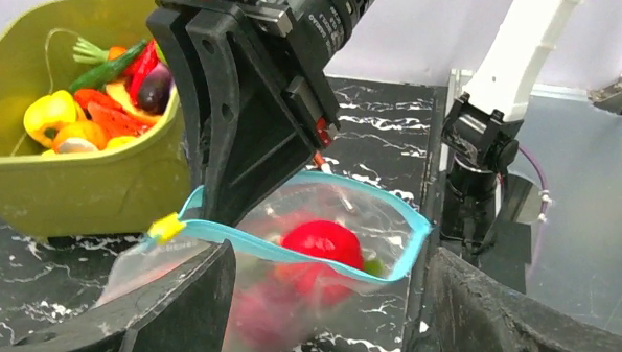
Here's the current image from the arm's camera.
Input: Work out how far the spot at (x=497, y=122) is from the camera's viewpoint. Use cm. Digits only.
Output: 50.1
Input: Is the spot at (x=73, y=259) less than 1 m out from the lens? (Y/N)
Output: Y
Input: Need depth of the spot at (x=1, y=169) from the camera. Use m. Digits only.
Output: 0.479
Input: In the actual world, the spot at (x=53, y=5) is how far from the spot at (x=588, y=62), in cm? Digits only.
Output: 86.6
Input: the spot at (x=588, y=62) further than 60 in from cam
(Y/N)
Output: N
